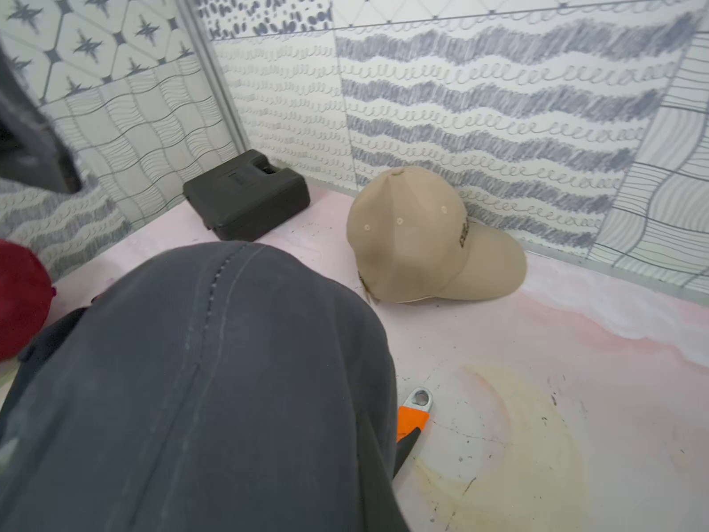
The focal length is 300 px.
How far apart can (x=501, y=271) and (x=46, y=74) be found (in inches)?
32.13

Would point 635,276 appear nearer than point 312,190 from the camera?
Yes

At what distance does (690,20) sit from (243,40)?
2.159 ft

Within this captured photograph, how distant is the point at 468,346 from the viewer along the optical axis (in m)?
0.35

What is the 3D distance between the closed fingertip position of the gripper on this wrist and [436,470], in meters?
0.23

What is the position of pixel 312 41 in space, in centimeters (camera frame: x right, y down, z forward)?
(-7.2, -35.7, 49.6)

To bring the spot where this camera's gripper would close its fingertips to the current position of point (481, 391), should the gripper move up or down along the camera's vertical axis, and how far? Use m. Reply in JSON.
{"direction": "down", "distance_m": 0.073}

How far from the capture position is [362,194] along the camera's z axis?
42.0 cm

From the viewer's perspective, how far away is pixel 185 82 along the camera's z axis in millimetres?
673

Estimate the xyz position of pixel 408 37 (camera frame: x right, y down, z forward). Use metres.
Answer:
(0.072, -0.289, 0.400)

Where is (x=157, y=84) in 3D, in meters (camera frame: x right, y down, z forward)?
(-0.434, -0.371, 0.631)

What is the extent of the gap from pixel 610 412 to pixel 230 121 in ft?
2.92

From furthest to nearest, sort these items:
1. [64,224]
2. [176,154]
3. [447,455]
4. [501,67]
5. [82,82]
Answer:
[176,154]
[64,224]
[82,82]
[501,67]
[447,455]

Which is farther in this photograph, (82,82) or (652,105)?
(82,82)

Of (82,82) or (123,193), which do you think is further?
(123,193)

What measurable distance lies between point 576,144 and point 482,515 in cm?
37.8

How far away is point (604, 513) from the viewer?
244mm

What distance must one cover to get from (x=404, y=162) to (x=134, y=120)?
584 millimetres

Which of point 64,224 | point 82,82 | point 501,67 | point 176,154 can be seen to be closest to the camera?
point 501,67

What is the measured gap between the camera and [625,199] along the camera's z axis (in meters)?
0.36

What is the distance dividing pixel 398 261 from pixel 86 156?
2.162 feet

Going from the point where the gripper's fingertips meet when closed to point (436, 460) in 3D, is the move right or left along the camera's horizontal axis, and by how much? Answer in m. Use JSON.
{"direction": "right", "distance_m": 0.079}

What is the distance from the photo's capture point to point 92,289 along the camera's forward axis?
0.54 metres

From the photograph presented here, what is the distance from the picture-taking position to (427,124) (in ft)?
1.50

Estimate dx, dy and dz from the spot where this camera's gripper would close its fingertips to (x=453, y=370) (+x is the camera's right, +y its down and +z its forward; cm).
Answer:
(11.2, 5.9, 24.1)

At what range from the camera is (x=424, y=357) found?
353 mm

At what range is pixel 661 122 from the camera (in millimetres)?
307
